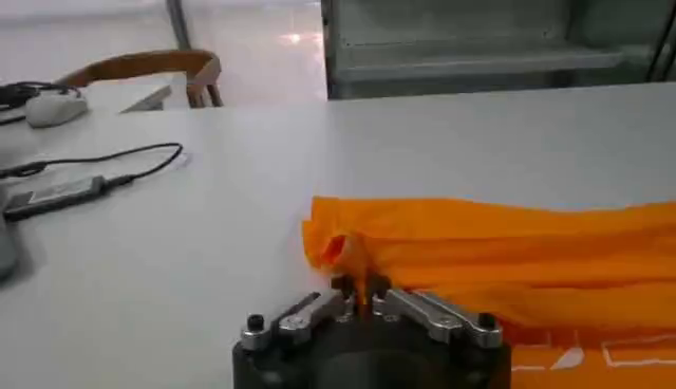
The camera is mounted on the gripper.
Which of the spot at column 52, row 39 and the spot at column 526, row 228 is at the front, depth-wise?
A. the spot at column 526, row 228
B. the spot at column 52, row 39
A
Please report how much more distance separates the camera from the spot at column 363, row 70 than from the spot at column 532, row 129.
A. 65.2 cm
B. 17.8 cm
C. 9.3 cm
D. 34.1 cm
A
So is the spot at column 569, row 81 further from the camera than 320 cm, would you say?
A. Yes
B. No
B
Along the viewing direction, how far away is the spot at column 528, row 79?
A. 142.0 cm
B. 66.7 cm
C. 31.3 cm
A
